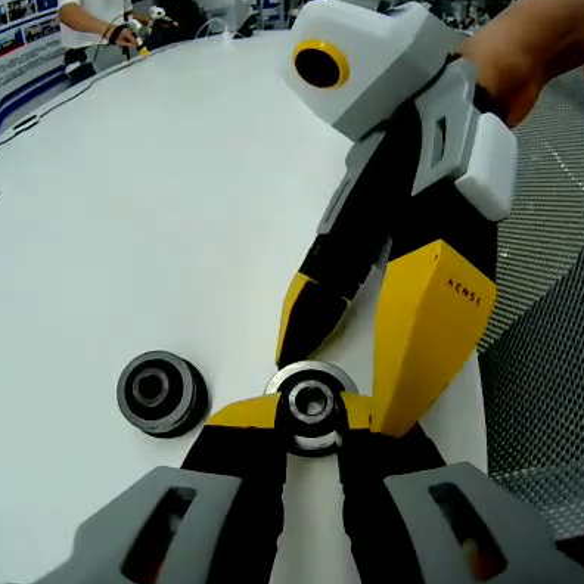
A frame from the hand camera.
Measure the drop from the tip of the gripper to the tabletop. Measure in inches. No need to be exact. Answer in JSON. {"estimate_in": 1}
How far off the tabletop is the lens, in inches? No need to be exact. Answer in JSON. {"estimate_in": 6}
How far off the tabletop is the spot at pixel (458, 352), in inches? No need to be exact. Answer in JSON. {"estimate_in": 3}
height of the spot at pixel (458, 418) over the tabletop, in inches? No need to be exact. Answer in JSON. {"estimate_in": 0}
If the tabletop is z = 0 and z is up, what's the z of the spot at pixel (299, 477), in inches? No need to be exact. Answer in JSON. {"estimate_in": 0}
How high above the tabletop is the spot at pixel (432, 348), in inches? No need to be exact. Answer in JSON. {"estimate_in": 3}
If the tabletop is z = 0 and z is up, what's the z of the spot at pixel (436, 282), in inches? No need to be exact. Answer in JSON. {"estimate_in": 4}
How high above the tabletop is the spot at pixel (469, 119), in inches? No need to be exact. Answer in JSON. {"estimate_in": 5}
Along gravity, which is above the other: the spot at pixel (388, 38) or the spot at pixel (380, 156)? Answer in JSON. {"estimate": "spot at pixel (388, 38)"}
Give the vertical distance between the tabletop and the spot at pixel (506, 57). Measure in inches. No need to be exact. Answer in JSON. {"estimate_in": 5}
